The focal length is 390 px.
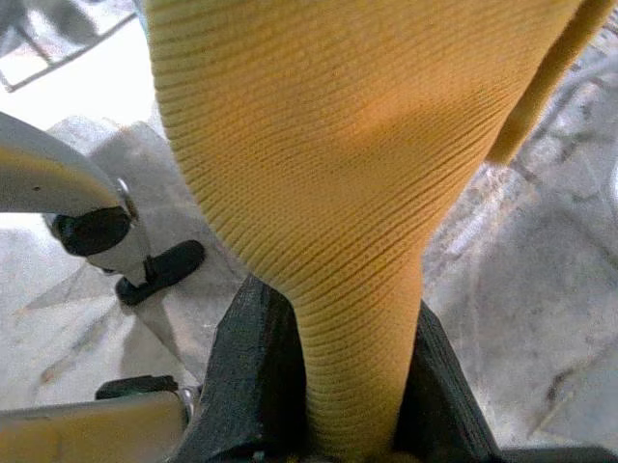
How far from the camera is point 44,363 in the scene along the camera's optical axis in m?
0.720

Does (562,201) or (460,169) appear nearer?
(460,169)

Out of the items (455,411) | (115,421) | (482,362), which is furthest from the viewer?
(482,362)

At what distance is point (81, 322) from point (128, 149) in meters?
0.383

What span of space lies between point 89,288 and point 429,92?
0.850 m

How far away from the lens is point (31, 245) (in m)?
0.802

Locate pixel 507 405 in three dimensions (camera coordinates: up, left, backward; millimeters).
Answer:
(-325, -363, -708)

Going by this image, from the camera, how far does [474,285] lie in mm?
782

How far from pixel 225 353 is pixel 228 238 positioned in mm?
20

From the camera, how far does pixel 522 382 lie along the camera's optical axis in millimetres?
720

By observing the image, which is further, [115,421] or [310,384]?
[115,421]

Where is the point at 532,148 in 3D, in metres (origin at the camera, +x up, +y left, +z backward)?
(0.182, -0.516, -0.895)

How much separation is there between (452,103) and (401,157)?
0.013 meters

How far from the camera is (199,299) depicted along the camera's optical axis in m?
0.762

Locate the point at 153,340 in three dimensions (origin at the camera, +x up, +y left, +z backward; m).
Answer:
(-0.212, 0.290, -0.731)

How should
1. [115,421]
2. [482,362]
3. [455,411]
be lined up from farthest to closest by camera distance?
[482,362] > [115,421] > [455,411]

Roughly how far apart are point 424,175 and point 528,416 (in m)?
0.821

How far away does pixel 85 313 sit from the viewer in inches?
29.58

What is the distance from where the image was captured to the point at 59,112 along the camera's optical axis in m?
0.918

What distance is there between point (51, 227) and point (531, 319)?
2.660 feet

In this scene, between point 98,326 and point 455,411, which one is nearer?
point 455,411

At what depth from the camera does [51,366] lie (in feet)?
2.356

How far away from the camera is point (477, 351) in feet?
2.425
